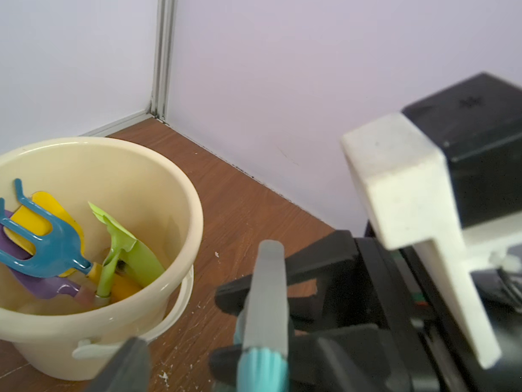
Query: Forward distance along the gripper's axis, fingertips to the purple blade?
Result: 0.148 meters
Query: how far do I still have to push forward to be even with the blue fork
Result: 0.168 meters
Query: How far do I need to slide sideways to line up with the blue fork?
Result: left: 0.174 meters
